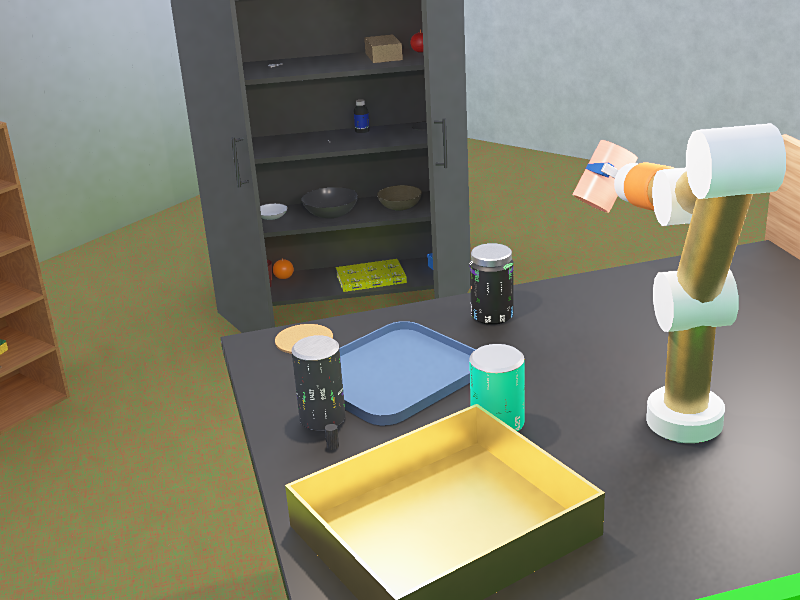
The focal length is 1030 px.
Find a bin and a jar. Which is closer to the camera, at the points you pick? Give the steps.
Bin: pixel (445, 511), depth ≈ 127.5 cm
Jar: pixel (492, 283), depth ≈ 166.6 cm
Depths: 127.5 < 166.6
Closer to the camera: bin
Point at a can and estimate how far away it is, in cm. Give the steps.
Location: (318, 382)
Edges: (314, 336), (324, 430)
Span in pixels = √((324 - 314)² + (430 - 336)²) = 95 px
Physical span ≈ 13.2 cm
Depth = focal length · physical span / span in pixels = 1030 · 13.2 / 95 = 143.1 cm
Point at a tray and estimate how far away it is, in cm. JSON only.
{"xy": [401, 371], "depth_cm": 158.2}
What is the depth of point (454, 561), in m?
1.193
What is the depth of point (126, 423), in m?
2.961
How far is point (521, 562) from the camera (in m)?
1.155
